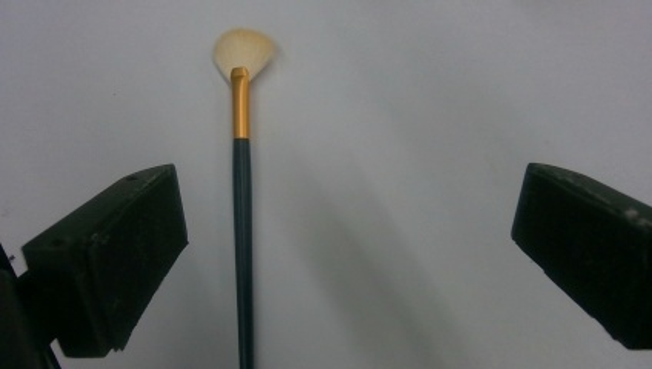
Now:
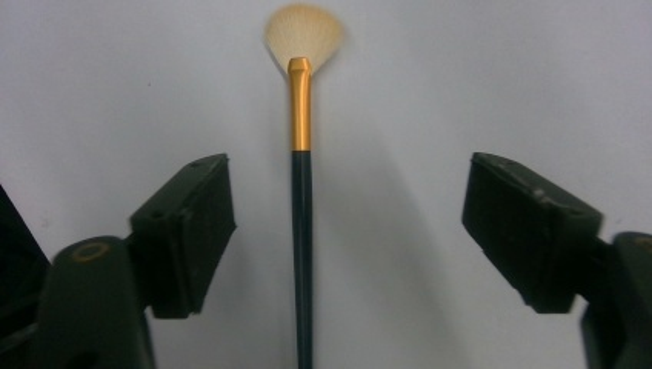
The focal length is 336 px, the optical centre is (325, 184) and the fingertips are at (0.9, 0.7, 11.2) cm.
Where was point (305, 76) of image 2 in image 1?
[244, 81]
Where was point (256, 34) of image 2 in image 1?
[205, 53]
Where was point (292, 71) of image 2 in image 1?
[234, 78]
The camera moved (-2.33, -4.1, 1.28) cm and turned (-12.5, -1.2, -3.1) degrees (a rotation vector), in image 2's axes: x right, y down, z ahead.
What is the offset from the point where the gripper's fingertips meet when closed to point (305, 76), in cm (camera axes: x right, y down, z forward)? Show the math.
Match in image 1: (244, 81)
Lens distortion: small
With the camera's turn undone = (244, 81) rotated by (12.5, 1.2, 3.1) degrees = (252, -10)
Parallax in y = -10 − 76 = -86 px
Pixels from centre = -10 − 184 = -194 px
Depth = (focal length × move down − pixels from centre × move ahead) / parallax = (336 × (-4.1) − (-194) × 1.28) / (-86) = (-1377.6 − (-248.32)) / (-86) = -1129.28 / (-86) = 13.1 cm
Right of the camera = (x − centre x) × depth / focal length = (305 − 325) × 13.1 / 336 = -0.8 cm
Down from the camera = (y − centre y) × depth / focal length = (76 − 184) × 13.1 / 336 = -4.2 cm
Offset = (right, down, depth) − fingertips = (-0.8, -4.2, 13.1) − (0.9, 0.7, 11.2) = (-1.7, -4.9, 1.9) cm
Is that point where the fingertips would close? no
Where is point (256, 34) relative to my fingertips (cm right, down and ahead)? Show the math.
Match in image 1: (205, 53)
Lens distortion: small
With the camera's turn undone = (205, 53) rotated by (12.5, 1.2, 3.1) degrees = (209, -47)
Parallax in y = -47 − 34 = -81 px
Pixels from centre = -47 − 184 = -231 px
Depth = (focal length × move down − pixels from centre × move ahead) / parallax = (336 × (-4.1) − (-231) × 1.28) / (-81) = (-1377.6 − (-295.68)) / (-81) = -1081.92 / (-81) = 13.4 cm
Right of the camera = (x − centre x) × depth / focal length = (256 − 325) × 13.4 / 336 = -2.8 cm
Down from the camera = (y − centre y) × depth / focal length = (34 − 184) × 13.4 / 336 = -6.0 cm
Offset = (right, down, depth) − fingertips = (-2.8, -6.0, 13.4) − (0.9, 0.7, 11.2) = (-3.7, -6.7, 2.2) cm
Is that point where the fingertips would close? no
